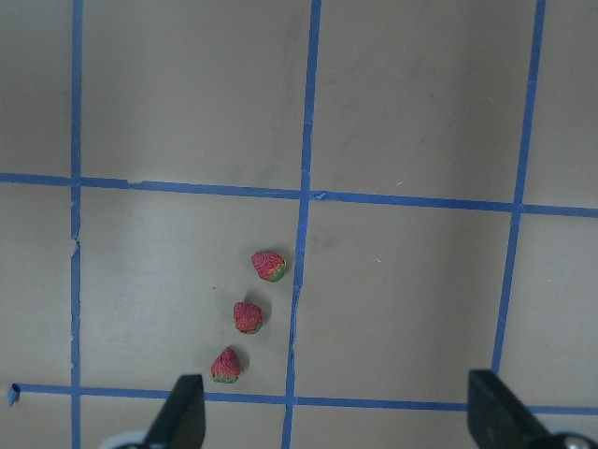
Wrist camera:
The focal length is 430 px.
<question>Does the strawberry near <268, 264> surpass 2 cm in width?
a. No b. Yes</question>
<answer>b</answer>
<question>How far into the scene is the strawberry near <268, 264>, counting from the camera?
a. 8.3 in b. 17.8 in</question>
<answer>b</answer>
